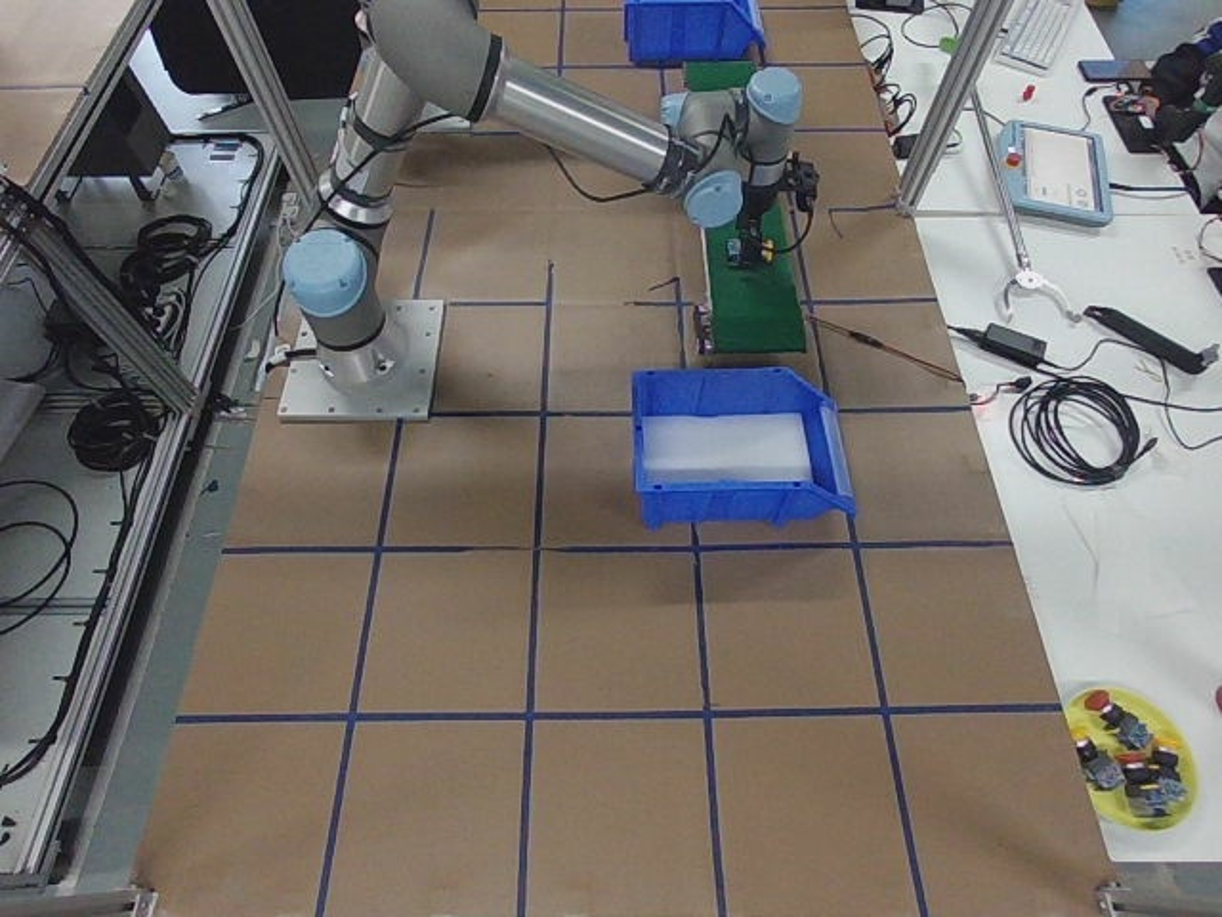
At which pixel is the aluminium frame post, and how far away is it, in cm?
(978, 39), 109.9 cm
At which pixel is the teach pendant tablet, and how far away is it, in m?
(1058, 172), 1.527 m
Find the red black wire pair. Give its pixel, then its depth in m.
(869, 342), 1.245 m
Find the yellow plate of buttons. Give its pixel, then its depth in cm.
(1138, 768), 94.8 cm
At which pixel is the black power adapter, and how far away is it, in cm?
(1005, 339), 132.7 cm
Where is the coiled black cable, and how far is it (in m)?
(1035, 423), 1.245 m
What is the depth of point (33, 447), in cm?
189.5
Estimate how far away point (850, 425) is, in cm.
116.4
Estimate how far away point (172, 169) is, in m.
2.383
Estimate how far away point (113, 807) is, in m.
1.623
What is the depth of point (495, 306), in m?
1.299
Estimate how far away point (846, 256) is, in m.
1.351
